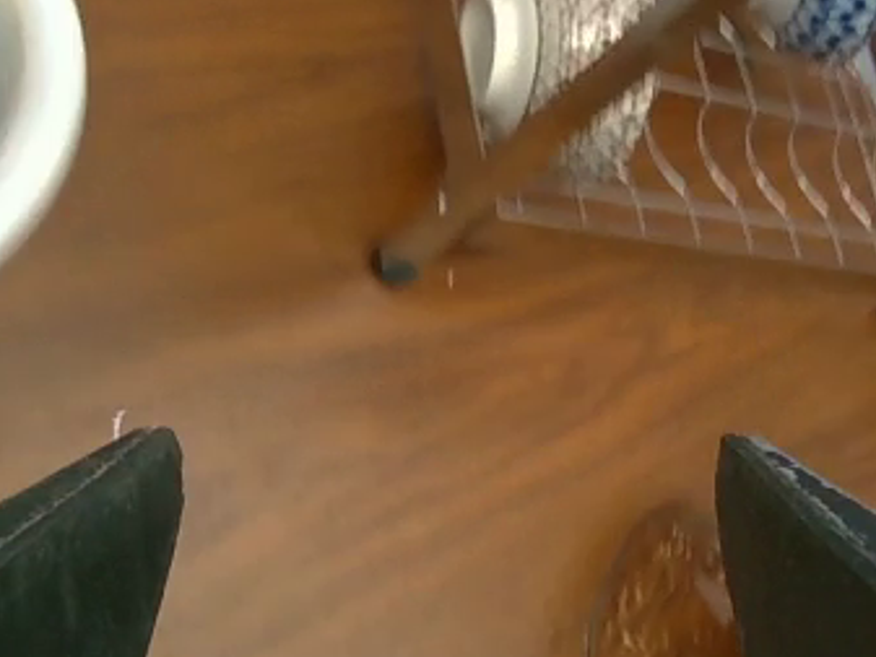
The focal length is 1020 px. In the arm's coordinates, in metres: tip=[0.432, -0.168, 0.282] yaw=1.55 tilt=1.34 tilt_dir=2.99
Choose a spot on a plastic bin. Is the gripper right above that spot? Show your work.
Plastic bin: at (9, 97)
Where the gripper would land: (84, 650)
Offset right in the picture ≈ -0.068 m
Offset up in the picture ≈ 0.122 m
Picture right, in the arm's axes = (cos(yaw), sin(yaw)) = (cos(1.55), sin(1.55)) = (0.021, 1.000)
Picture up, in the arm's axes = (-sin(yaw), cos(yaw)) = (-1.000, 0.021)
Move = offset right * picture right + offset up * picture up = -0.068 * (0.021, 1.000) + 0.122 * (-1.000, 0.021) = (-0.123, -0.065) m
Target = tip + move = (0.432, -0.168) + (-0.123, -0.065) = (0.309, -0.233) m
Distance to move = sqrt((-0.123)^2 + (-0.065)^2) = 0.139 m
Lined up (within 0.02 m)? 0.139 >= 0.02, so no
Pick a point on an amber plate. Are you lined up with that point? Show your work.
Amber plate: at (661, 642)
Where the gripper would land: (84, 650)
Offset right in the picture ≈ 0.266 m
Offset up in the picture ≈ 0.022 m
Picture right, in the arm's axes = (cos(yaw), sin(yaw)) = (cos(1.55), sin(1.55)) = (0.021, 1.000)
Picture up, in the arm's axes = (-sin(yaw), cos(yaw)) = (-1.000, 0.021)
Move = offset right * picture right + offset up * picture up = 0.266 * (0.021, 1.000) + 0.022 * (-1.000, 0.021) = (-0.016, 0.266) m
Target = tip + move = (0.432, -0.168) + (-0.016, 0.266) = (0.416, 0.098) m
Distance to move = sqrt((-0.016)^2 + 0.266^2) = 0.266 m
Lined up (within 0.02 m)? 0.266 >= 0.02, so no
